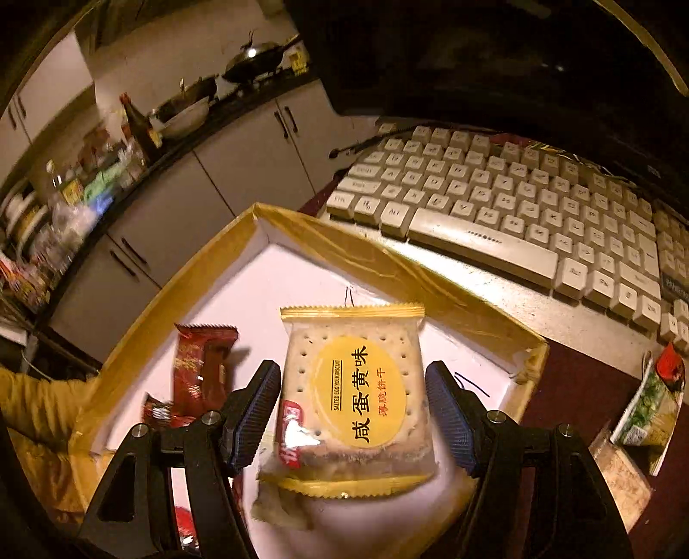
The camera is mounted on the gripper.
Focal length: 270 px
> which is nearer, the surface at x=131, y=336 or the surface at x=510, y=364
The surface at x=510, y=364.
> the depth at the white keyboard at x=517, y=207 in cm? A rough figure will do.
About 16 cm.
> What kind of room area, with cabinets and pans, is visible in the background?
A kitchen
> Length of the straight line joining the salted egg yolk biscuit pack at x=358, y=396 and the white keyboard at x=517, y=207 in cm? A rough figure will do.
About 16 cm.
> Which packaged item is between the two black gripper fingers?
A salted egg yolk biscuit pack
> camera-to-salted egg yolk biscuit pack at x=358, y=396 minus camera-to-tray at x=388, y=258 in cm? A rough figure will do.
About -3 cm.
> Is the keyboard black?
No, it is whitish
